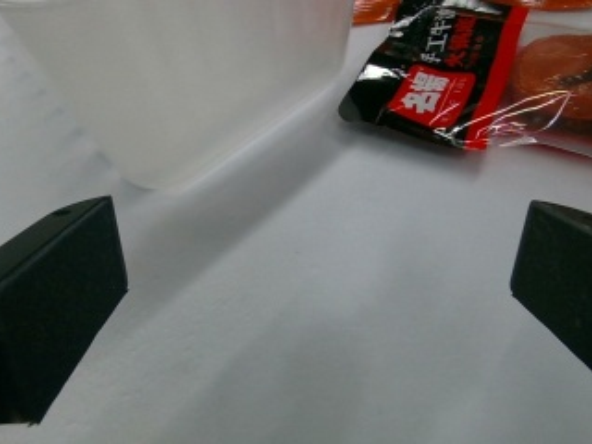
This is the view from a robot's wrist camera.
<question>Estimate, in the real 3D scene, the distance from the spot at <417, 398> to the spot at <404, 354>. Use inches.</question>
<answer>0.6 inches</answer>
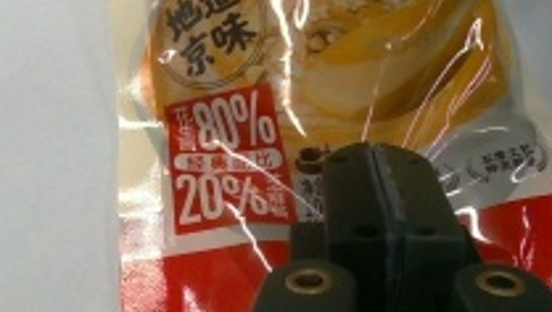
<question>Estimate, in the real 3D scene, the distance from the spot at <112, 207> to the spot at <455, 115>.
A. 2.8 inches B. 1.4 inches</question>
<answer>A</answer>
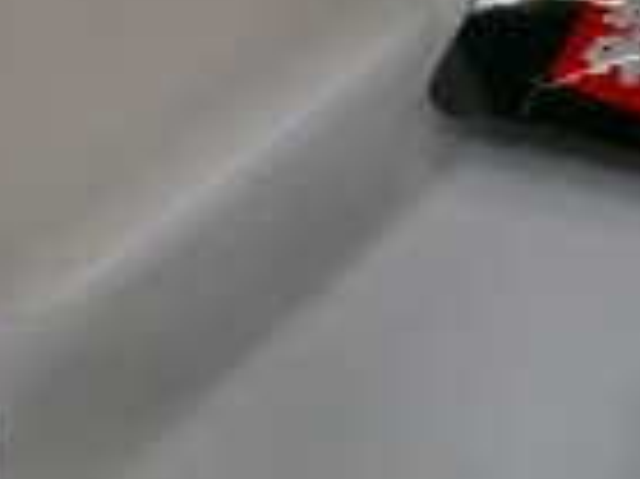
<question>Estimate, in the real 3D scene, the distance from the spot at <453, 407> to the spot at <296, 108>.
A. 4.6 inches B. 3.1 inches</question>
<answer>B</answer>
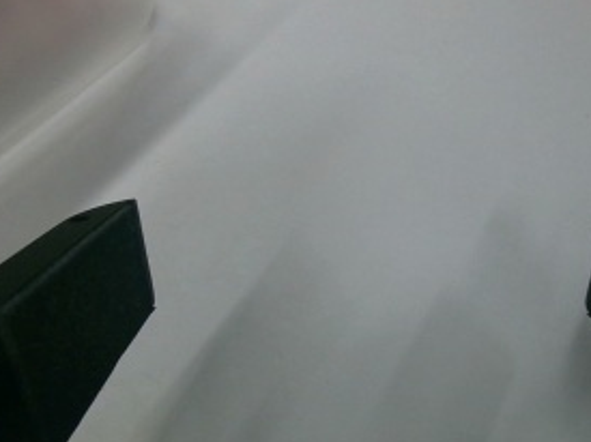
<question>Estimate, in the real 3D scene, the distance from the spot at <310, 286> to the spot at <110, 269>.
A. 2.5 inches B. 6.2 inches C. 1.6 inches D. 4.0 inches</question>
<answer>A</answer>
